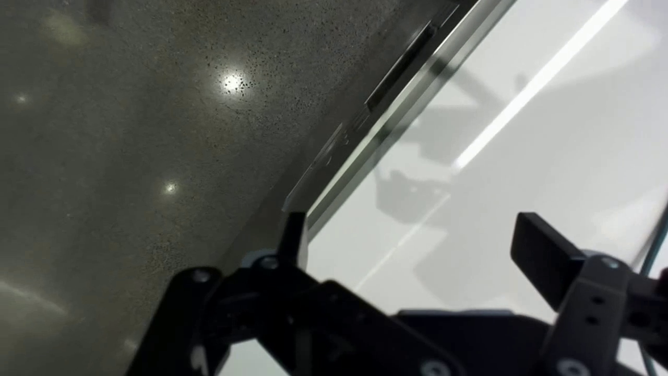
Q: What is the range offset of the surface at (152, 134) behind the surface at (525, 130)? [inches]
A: 36.7
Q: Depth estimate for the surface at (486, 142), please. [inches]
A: 15.3
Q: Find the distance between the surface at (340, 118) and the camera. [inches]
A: 48.7
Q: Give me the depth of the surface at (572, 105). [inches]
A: 14.5
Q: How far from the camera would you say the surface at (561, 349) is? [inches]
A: 2.9
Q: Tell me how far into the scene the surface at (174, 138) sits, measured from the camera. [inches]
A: 51.8
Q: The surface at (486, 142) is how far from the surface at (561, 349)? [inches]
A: 13.5
